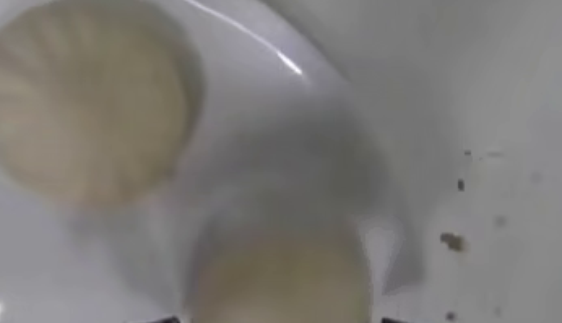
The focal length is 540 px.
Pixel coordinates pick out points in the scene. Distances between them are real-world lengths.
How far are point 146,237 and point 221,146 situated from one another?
52 millimetres

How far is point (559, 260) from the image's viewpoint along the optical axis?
0.296 m

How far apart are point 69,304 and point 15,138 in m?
0.074

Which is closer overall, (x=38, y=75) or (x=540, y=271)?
(x=38, y=75)

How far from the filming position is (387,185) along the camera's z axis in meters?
0.251

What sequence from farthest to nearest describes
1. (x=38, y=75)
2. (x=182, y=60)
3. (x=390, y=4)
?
(x=390, y=4)
(x=182, y=60)
(x=38, y=75)

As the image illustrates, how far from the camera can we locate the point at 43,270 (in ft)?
0.709

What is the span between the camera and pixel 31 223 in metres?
0.216

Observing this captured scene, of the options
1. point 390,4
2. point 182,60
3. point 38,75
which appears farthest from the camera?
point 390,4

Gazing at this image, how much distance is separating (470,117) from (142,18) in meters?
0.172

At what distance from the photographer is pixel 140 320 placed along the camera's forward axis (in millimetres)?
226

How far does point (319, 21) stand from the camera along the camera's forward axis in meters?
0.267

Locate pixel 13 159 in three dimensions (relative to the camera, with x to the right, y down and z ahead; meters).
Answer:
(-0.099, -0.001, 0.194)

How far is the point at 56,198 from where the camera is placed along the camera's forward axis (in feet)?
0.669

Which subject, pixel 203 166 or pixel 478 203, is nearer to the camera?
pixel 203 166

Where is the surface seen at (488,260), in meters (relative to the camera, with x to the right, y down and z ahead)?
(0.108, 0.052, 0.283)

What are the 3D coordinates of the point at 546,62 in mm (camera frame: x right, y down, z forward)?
(144, -53, 303)

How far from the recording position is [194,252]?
23.5 centimetres

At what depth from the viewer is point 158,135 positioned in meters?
0.202

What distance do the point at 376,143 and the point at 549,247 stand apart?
4.97 inches

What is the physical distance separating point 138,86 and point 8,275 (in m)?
0.097

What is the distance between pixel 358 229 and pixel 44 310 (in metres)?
0.141

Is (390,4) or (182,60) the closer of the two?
(182,60)
